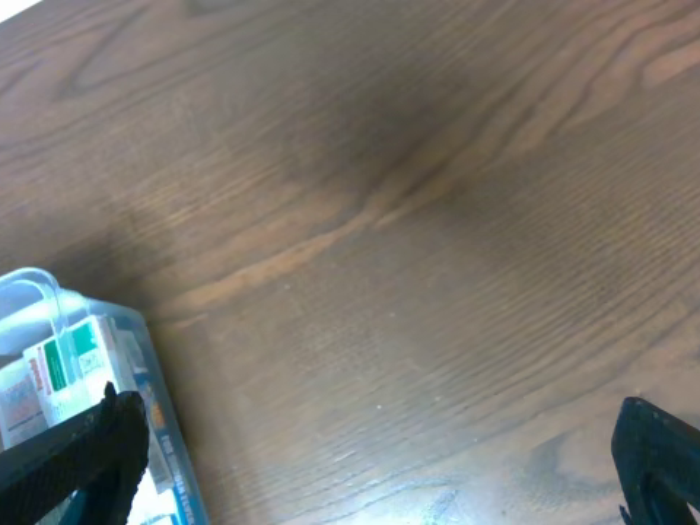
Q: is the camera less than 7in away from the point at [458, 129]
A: nope
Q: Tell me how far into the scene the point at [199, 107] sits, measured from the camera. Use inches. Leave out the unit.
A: 15.6
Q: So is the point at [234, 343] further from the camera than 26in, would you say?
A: nope
